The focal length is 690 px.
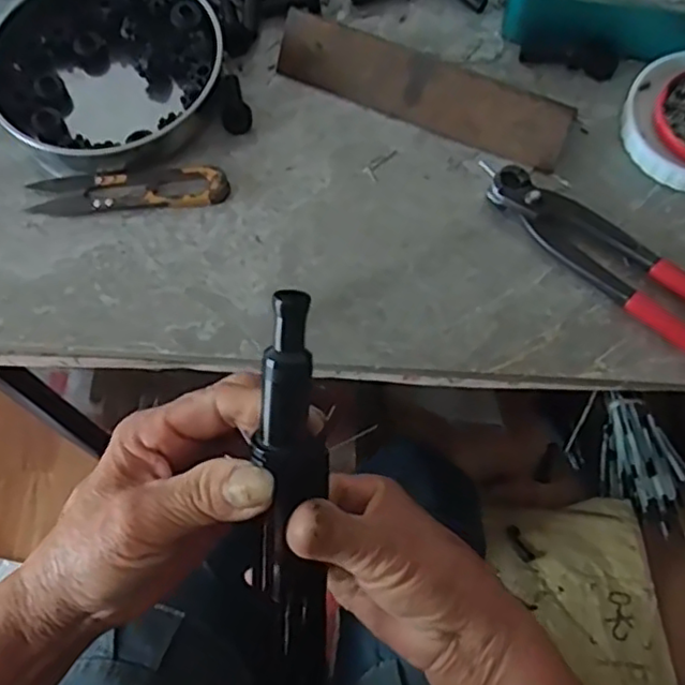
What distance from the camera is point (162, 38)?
0.46 m

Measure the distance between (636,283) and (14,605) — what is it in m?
0.35

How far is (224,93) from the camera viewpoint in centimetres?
43.9

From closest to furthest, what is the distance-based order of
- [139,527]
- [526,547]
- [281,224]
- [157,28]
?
[139,527] < [281,224] < [157,28] < [526,547]

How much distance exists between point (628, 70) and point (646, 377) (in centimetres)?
20.6

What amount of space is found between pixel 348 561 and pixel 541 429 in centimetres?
95.3

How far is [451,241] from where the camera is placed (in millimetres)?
407

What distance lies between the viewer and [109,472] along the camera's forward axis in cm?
27.7

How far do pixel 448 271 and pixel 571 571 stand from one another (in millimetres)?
838

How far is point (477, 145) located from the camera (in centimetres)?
43.3

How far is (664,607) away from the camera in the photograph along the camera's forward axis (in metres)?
1.08

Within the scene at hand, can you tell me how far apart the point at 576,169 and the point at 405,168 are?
10.1 centimetres

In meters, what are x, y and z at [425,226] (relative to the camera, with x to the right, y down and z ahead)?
(0.048, -0.066, 0.411)

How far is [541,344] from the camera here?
0.38 m

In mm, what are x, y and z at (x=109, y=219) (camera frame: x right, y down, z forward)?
(-137, -71, 415)

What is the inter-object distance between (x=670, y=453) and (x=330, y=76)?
89.0 centimetres

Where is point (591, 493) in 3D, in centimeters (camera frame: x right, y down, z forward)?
(40.6, 24.8, 110.5)

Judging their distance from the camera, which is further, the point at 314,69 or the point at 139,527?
the point at 314,69

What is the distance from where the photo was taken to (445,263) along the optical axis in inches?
15.76

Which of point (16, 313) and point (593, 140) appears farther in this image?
point (593, 140)

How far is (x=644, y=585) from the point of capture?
1053 mm

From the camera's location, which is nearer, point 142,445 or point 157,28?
point 142,445

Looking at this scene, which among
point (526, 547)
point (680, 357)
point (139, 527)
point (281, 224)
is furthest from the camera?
point (526, 547)
